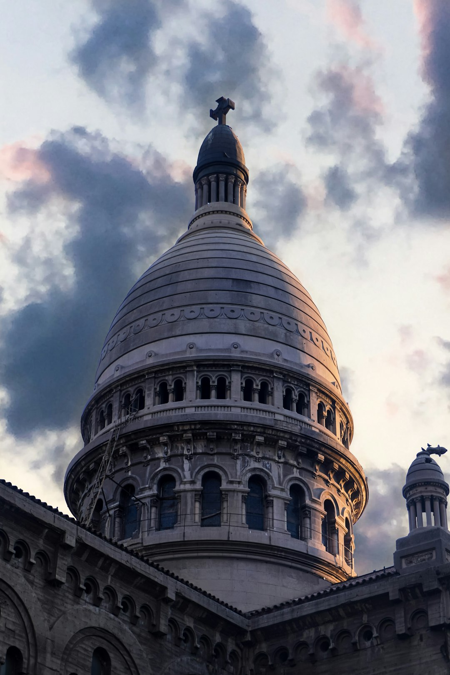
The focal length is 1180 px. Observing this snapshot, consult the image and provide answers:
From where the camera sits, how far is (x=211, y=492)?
53562 mm

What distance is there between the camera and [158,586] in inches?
1547

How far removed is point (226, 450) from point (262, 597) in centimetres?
732

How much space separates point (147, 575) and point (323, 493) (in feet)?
59.4

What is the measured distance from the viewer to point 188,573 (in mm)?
50375

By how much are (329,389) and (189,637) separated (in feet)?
72.6

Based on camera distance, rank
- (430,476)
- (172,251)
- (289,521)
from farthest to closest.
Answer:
(172,251) → (289,521) → (430,476)

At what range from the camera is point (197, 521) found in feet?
171

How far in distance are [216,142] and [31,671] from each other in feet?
148

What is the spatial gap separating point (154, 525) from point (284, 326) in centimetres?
1331

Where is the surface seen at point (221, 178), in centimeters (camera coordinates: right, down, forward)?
(-22, -965, 7194)

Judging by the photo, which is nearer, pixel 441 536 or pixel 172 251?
pixel 441 536

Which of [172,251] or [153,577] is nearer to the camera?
[153,577]

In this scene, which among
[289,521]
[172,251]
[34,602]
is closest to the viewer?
[34,602]

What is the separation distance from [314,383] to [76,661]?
26.2 meters

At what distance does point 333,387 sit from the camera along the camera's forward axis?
60.7 meters

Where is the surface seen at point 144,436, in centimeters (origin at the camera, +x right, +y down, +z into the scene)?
(-376, 461, 5506)

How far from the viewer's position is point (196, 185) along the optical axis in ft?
241

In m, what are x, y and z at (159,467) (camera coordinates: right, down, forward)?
(-2.99, 5.97, 54.22)

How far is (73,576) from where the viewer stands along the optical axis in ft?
120

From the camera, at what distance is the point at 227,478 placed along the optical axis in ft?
176

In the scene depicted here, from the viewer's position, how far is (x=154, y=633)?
128 ft

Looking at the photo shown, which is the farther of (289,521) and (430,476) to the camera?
(289,521)
